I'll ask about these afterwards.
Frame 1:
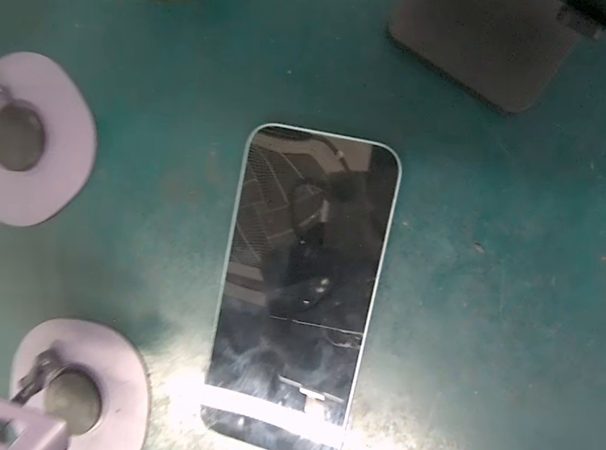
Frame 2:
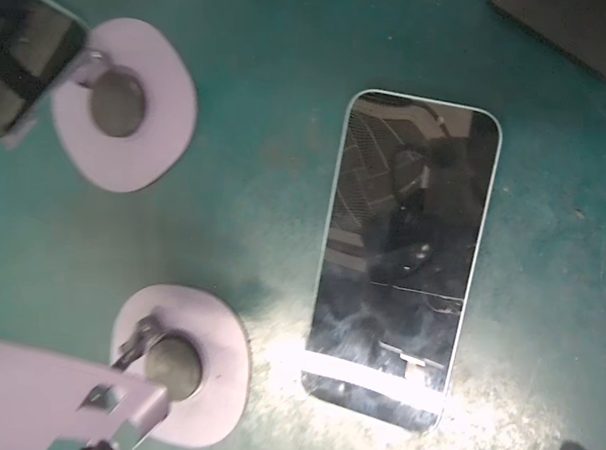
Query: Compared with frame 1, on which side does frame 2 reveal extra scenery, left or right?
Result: left
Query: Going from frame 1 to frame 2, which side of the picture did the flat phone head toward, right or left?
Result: right
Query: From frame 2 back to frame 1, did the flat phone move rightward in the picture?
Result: no
